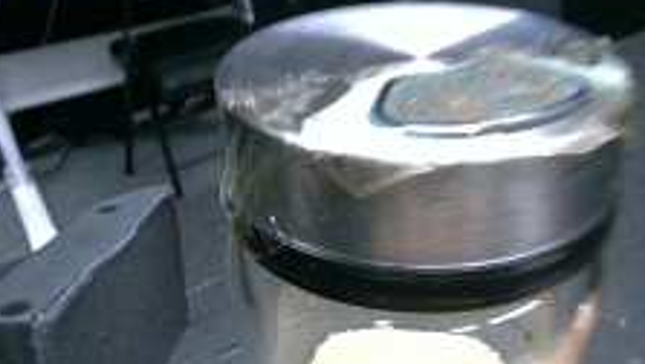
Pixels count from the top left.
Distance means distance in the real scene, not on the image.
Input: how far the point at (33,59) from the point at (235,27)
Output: 2 feet
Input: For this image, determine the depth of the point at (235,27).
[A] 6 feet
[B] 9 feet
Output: A
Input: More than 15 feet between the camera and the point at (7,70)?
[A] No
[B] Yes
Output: A
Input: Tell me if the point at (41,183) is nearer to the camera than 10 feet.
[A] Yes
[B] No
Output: A
